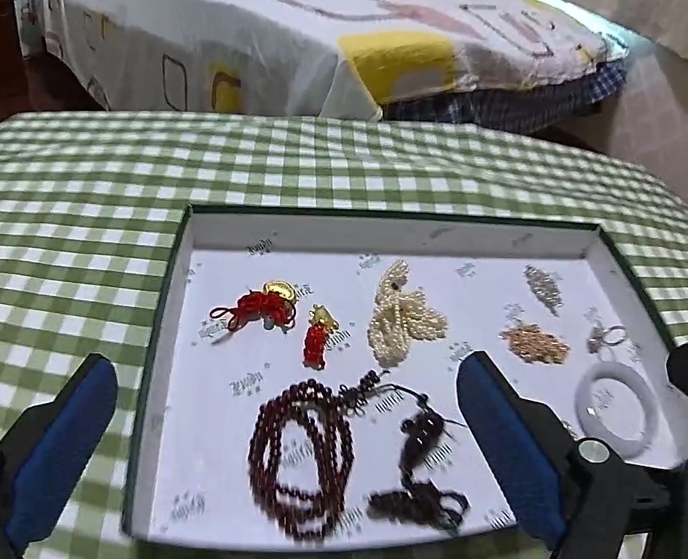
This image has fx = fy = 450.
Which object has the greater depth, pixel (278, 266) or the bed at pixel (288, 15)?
the bed at pixel (288, 15)
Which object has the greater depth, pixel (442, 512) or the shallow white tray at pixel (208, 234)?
the shallow white tray at pixel (208, 234)
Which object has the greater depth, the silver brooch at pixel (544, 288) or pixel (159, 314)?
the silver brooch at pixel (544, 288)
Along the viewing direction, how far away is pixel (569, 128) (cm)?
162.1 cm
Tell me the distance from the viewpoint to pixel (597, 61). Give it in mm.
1158 mm
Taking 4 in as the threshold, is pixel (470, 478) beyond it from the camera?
yes
